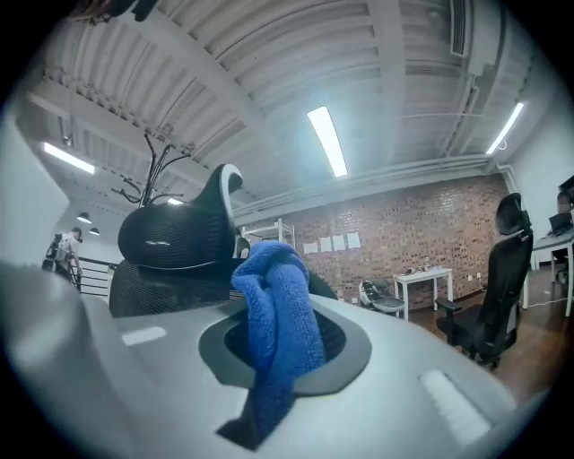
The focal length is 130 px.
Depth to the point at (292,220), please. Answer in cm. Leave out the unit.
302.5
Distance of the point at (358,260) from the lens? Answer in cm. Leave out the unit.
220.9
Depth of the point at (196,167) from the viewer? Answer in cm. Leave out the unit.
211.0
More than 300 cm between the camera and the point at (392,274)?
No
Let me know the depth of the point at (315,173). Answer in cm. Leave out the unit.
254.4
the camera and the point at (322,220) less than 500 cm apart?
Yes
